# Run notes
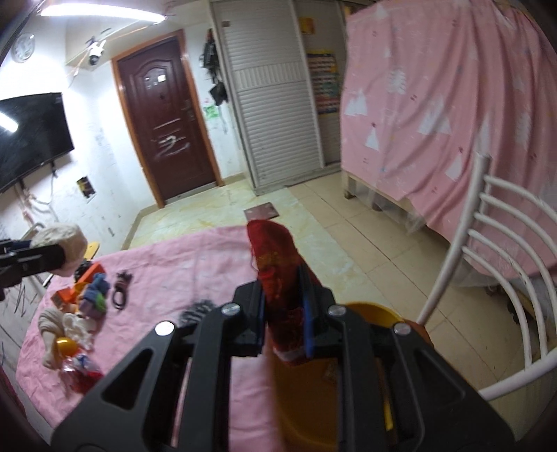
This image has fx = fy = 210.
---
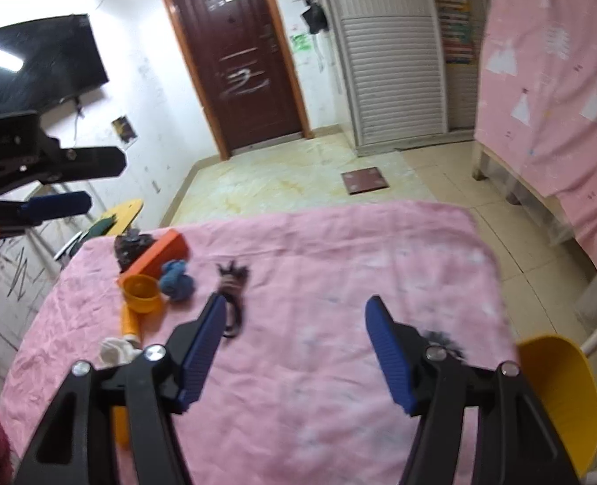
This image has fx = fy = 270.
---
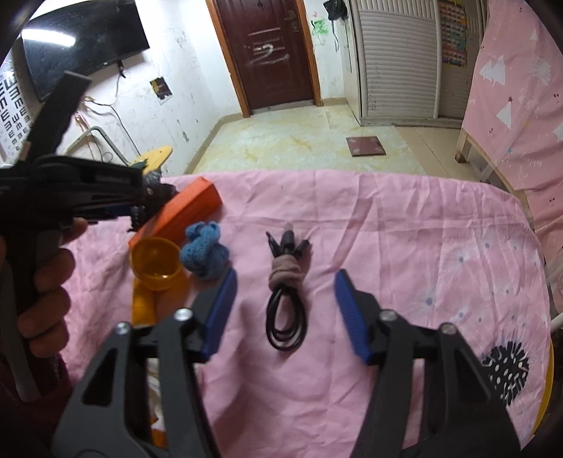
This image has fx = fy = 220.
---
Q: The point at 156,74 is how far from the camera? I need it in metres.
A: 1.16 m
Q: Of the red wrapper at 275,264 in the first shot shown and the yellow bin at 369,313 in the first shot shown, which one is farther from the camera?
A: the yellow bin
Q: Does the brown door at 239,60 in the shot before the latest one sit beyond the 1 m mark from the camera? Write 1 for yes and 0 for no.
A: 1
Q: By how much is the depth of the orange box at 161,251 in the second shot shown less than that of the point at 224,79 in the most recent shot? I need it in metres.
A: 1.69 m
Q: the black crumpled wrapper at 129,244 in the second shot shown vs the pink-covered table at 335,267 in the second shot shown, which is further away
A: the black crumpled wrapper
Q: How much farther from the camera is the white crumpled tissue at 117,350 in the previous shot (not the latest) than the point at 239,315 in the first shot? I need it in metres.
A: 0.10 m
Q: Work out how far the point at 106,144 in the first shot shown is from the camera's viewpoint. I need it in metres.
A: 1.73 m
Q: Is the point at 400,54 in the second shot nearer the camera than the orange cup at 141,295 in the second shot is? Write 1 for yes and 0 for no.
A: 0
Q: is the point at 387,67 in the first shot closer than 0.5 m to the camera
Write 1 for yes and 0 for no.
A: 0
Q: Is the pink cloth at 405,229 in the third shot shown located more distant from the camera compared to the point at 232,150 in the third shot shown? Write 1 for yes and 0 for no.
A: 0
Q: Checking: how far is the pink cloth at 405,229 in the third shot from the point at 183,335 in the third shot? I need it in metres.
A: 0.14 m
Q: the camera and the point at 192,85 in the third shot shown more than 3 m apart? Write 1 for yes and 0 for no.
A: 0
